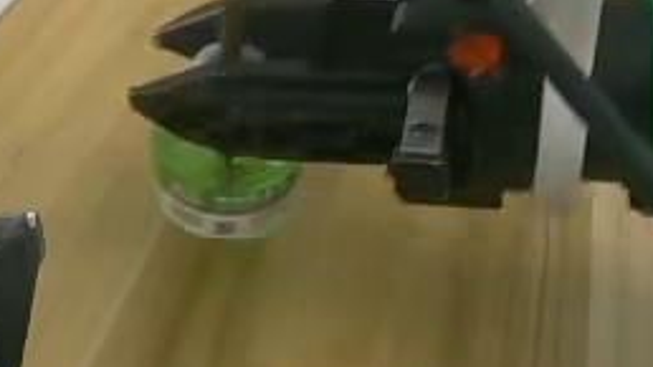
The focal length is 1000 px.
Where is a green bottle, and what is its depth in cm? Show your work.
Location: (223, 186)
Opposite edges: (153, 176), (286, 210)
Size in the image = sqrt((286 - 153)^2 + (210 - 176)^2) = 137 px
True size: about 4.0 cm
Distance from the camera = focal length * true size / size in the image = 1000 * 4.0 / 137 = 29.2 cm
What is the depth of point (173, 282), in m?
0.278
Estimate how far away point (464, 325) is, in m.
0.281
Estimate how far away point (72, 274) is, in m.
0.275
